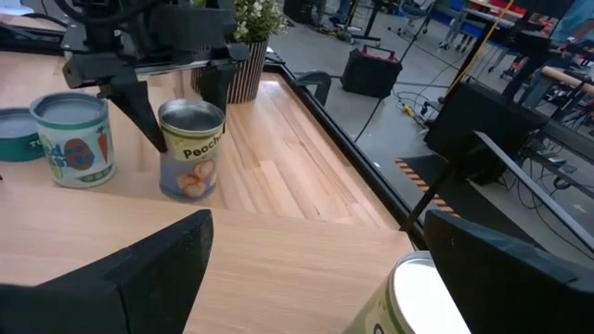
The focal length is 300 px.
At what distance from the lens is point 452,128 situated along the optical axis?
2291mm

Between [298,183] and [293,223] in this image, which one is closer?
[293,223]

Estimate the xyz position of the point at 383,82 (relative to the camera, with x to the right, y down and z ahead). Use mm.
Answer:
(852, -835, 2870)

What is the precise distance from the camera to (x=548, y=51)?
220.0 cm

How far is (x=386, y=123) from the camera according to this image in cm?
265.1

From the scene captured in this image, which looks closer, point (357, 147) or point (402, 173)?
point (357, 147)

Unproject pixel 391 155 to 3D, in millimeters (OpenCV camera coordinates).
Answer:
(713, -103, 2223)

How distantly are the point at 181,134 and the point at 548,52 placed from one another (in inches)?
113.21

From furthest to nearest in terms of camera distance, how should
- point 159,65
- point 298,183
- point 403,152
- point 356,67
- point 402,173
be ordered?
1. point 356,67
2. point 403,152
3. point 402,173
4. point 298,183
5. point 159,65

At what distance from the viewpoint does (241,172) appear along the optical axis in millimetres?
415

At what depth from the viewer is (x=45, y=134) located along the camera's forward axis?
28.3cm

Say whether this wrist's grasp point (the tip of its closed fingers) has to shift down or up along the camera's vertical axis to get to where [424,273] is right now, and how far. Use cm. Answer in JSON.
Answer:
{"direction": "down", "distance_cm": 3.8}

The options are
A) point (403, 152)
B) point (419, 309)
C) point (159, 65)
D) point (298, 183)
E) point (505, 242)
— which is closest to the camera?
point (505, 242)

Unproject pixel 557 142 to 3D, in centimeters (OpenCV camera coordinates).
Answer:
(181.2, -18.6, 205.2)

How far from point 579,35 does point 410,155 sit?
1481 millimetres

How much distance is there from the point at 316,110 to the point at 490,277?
53.7 centimetres

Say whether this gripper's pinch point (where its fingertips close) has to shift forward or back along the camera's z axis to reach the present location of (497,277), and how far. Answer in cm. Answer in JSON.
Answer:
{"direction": "back", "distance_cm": 3.5}

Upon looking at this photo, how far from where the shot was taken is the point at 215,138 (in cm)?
32.4

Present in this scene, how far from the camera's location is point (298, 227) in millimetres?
302

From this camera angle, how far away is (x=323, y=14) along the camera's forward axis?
4.262 metres

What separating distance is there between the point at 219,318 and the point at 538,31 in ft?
9.741

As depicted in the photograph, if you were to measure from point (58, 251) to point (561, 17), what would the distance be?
289.9 centimetres

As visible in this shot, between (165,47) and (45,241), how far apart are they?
0.191 metres

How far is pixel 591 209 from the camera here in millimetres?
2250

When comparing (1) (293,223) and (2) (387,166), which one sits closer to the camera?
(1) (293,223)

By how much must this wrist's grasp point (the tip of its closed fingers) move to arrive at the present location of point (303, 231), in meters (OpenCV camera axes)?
(-0.001, 0.043, 0.190)

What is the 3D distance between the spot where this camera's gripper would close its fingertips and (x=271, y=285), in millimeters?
159
